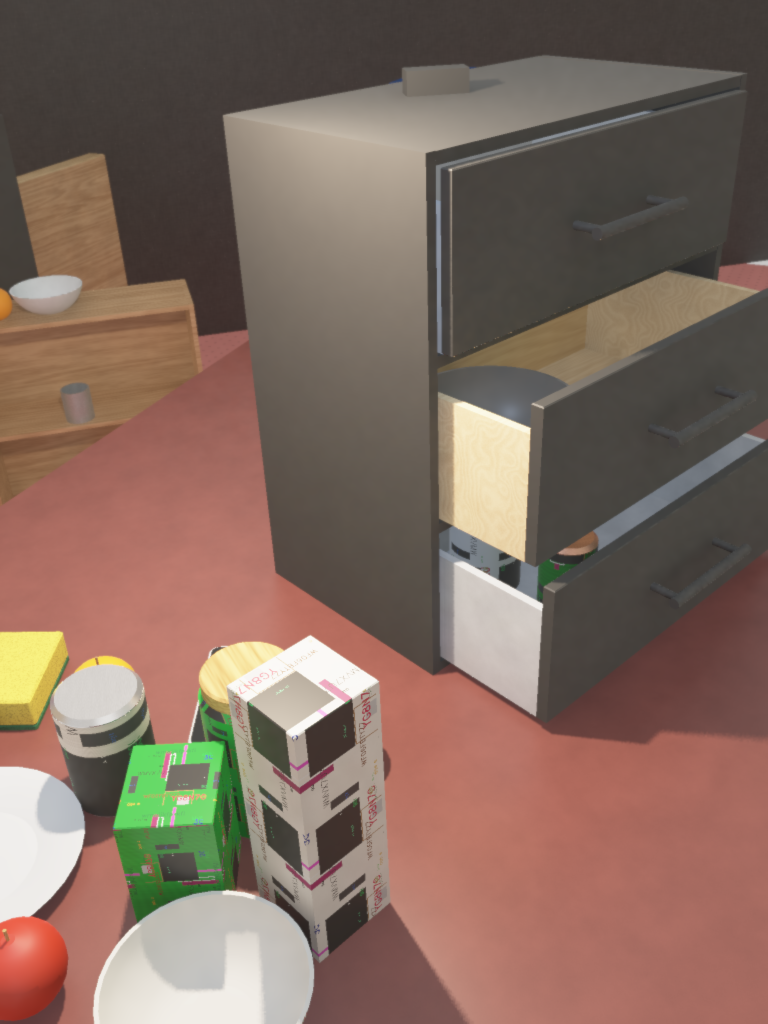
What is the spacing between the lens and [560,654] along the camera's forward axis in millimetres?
861

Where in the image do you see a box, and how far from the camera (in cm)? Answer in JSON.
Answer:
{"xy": [177, 824], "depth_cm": 67.8}

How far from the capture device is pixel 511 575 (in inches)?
40.81

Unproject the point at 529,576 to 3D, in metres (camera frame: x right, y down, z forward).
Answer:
(0.159, 0.070, 1.082)

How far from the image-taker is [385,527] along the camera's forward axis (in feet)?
3.06

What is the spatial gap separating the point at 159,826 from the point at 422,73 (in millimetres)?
687

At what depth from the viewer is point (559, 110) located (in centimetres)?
83.6

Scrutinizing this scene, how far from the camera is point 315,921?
68.6 cm

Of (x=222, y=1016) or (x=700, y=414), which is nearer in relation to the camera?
(x=222, y=1016)

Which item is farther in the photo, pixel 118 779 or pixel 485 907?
pixel 118 779

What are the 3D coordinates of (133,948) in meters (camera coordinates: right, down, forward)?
(-0.172, 0.300, 0.682)

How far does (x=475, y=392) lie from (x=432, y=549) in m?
0.21

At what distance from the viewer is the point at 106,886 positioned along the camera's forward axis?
774 millimetres

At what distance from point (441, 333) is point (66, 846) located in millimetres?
507

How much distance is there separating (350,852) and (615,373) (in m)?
0.42

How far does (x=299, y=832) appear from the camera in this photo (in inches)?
25.38

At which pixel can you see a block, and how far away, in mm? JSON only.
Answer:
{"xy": [435, 80], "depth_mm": 918}

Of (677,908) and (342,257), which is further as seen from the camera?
(342,257)

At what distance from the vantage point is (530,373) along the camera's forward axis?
39.45 inches
